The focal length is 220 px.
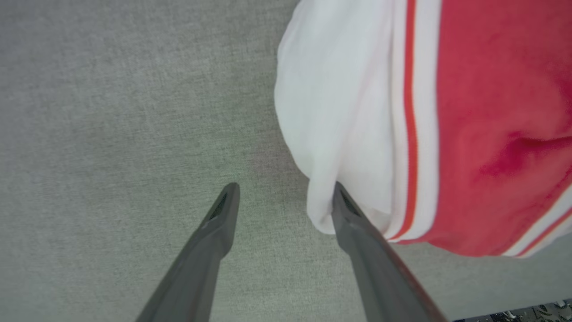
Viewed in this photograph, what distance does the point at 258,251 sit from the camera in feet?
0.481

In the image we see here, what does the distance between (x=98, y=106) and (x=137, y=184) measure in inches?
1.95

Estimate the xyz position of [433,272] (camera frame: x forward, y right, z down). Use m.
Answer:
(0.153, 0.105, 0.082)

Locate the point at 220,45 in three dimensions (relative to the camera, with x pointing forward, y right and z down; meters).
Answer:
(0.115, -0.034, -0.058)

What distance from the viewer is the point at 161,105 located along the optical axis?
12.3 centimetres

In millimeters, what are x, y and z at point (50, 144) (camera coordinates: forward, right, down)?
(127, -142, -7)

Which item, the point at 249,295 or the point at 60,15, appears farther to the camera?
the point at 249,295

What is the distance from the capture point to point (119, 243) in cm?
14.1

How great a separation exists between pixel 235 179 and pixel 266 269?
2.65 inches

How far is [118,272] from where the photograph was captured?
0.146 meters

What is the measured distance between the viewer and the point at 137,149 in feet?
0.425

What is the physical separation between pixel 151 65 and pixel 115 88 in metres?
0.024

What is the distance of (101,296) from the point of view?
0.496ft

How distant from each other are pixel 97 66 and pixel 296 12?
11.0cm

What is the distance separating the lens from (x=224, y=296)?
15.6cm

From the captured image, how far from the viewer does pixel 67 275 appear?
5.77 inches

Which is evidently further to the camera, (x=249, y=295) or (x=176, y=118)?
(x=249, y=295)

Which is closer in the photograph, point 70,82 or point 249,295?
point 70,82

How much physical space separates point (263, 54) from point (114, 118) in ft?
0.303

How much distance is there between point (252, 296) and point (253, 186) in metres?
0.085

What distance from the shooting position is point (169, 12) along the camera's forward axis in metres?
0.110
